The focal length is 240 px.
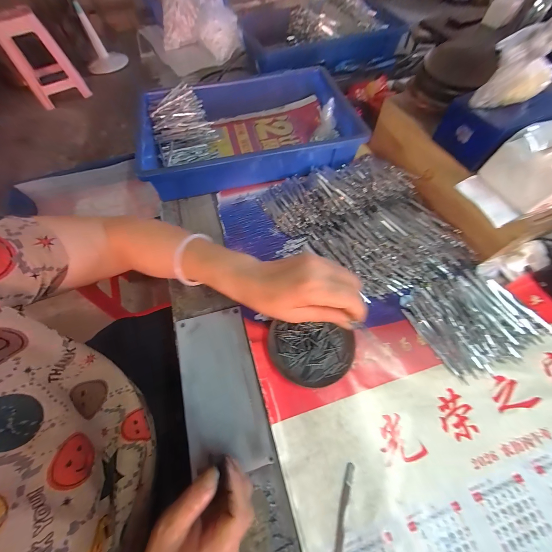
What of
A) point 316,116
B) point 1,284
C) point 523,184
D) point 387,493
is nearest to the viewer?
point 1,284

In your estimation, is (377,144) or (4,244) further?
(377,144)

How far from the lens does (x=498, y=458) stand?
10.80 inches

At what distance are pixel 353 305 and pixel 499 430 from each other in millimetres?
265

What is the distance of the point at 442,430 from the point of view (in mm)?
287

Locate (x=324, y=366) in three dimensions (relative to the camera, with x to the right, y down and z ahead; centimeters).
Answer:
(6.5, 12.1, 31.7)

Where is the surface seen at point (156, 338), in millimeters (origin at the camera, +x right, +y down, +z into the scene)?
(-317, 167, 629)

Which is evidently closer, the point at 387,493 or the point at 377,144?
the point at 387,493

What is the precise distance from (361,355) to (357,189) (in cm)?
28.5

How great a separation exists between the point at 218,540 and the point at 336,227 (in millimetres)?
407

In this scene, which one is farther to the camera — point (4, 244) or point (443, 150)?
point (443, 150)

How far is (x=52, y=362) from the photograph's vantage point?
0.245m

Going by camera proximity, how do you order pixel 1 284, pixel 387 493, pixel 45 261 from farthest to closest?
1. pixel 387 493
2. pixel 45 261
3. pixel 1 284

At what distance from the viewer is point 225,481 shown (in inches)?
8.14

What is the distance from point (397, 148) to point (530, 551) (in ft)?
1.913

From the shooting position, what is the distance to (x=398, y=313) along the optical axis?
0.355 m

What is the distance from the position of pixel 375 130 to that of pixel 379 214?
0.230m

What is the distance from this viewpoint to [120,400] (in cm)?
32.3

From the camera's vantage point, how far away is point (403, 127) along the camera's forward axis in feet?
1.451

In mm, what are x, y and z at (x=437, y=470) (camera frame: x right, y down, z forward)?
(184, 221, 269)

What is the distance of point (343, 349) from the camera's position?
32.7 cm

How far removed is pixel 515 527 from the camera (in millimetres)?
247

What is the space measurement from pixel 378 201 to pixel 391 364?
10.90 inches
